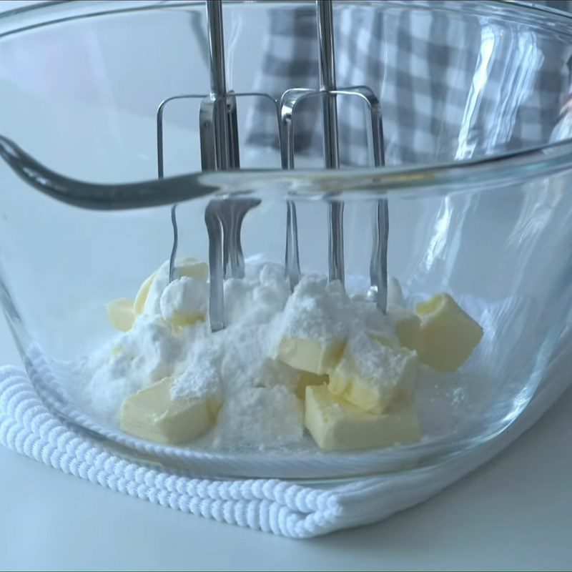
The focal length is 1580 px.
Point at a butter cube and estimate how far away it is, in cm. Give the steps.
Position in the image: (356, 422)
Endpoints: (304, 414), (420, 434)
Size in pixels = √((420 - 304)² + (434 - 414)²) = 118 px
Actual size ≈ 3.6 cm
Depth = focal length × actual size / size in pixels = 1580 × 3.6 / 118 = 48.2 cm
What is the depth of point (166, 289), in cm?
50.7
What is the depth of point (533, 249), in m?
0.498
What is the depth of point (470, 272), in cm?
52.4
